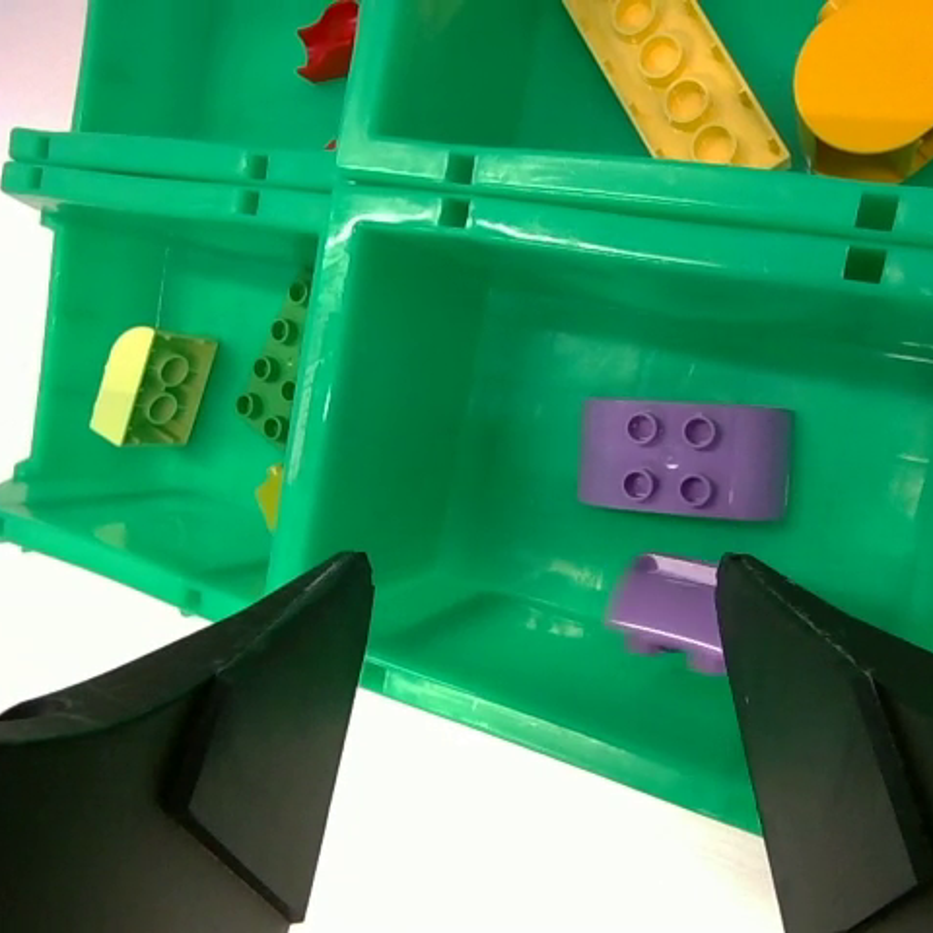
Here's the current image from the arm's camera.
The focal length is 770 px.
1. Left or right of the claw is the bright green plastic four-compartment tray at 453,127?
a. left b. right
a
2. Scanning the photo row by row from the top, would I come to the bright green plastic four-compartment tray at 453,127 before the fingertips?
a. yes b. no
a
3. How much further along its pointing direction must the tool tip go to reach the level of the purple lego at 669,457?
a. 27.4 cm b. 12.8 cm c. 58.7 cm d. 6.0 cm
d
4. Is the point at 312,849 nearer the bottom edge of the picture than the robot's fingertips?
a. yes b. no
a
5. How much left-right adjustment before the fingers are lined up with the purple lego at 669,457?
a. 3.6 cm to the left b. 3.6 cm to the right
b
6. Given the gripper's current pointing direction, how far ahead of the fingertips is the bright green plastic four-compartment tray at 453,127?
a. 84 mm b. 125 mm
b
